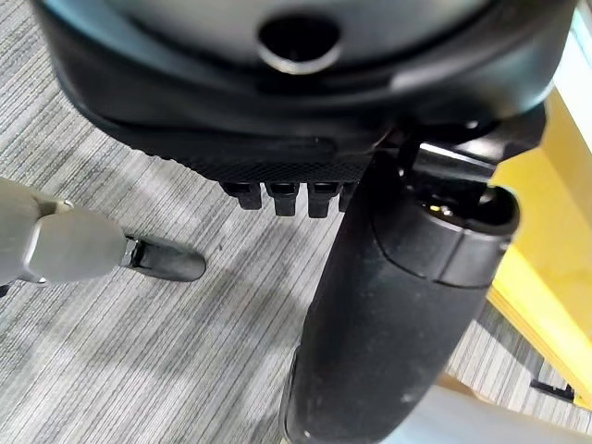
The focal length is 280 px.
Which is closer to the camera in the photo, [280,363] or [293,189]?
[293,189]

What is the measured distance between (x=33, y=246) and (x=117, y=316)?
305mm

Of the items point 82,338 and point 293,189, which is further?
point 82,338

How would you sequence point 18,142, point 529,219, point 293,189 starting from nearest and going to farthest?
1. point 293,189
2. point 18,142
3. point 529,219

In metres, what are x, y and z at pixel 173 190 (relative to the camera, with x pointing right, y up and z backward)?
(-0.241, 0.078, -0.496)

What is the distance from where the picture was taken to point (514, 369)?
35.22 inches

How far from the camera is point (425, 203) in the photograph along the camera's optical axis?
2.45 inches

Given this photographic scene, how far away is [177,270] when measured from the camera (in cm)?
49.7

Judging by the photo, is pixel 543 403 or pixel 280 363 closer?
pixel 280 363

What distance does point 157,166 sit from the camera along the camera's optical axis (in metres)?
0.487

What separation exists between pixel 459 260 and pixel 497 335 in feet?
3.220

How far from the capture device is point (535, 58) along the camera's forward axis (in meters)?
0.043

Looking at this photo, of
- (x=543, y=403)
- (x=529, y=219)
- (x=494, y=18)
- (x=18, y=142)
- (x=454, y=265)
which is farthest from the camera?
(x=543, y=403)

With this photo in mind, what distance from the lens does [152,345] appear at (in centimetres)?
48.7

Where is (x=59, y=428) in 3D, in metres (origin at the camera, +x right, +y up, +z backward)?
(-0.404, -0.313, -0.444)

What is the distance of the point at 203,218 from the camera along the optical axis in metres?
0.513

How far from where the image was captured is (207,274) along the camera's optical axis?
51.7 cm

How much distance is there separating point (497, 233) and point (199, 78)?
0.066m

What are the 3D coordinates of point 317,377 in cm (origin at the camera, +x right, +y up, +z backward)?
(0.2, -4.4, -8.6)

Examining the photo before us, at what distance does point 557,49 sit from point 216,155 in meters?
0.066

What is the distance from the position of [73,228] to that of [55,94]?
33.5 centimetres

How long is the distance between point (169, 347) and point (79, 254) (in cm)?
28.9

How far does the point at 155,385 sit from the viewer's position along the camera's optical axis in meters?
0.490
